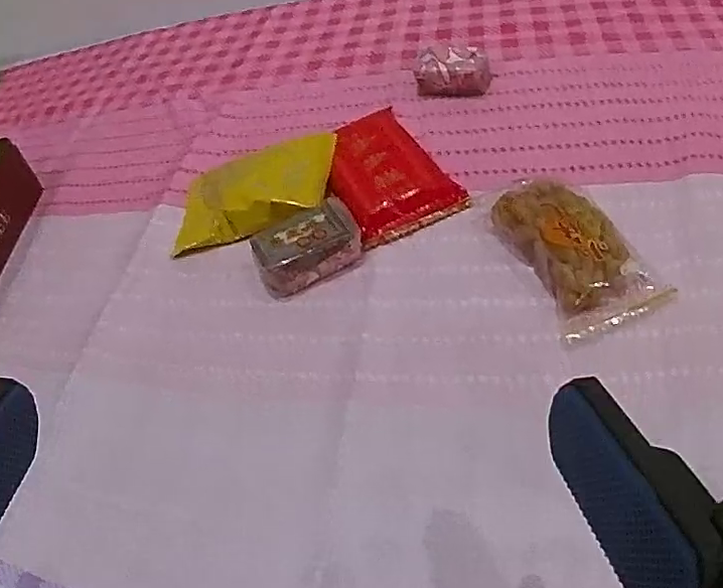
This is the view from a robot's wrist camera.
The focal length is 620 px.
Of the two, the surface at (400, 109) and the surface at (126, 461), which one is farther back? Tell me briefly.
I think the surface at (400, 109).

Need depth of the surface at (255, 278) from the camera. Tell me briefly.
It's 32.4 centimeters away.

Estimate the distance from the camera to the surface at (408, 145). Tell me briefly.
Roughly 34.7 centimeters from the viewpoint.

The surface at (91, 236): how much farther than the surface at (639, 489)? Tell me briefly.
By about 30.2 centimeters.

i need the depth for the surface at (590, 147)
Tell me briefly.
Approximately 32.9 centimeters.

distance from the surface at (590, 147) to the surface at (255, 278)? Tell me briefly.
About 20.1 centimeters apart.

what's the real distance the surface at (408, 145) to the surface at (91, 236)
Tell me briefly.
approx 21.5 centimeters

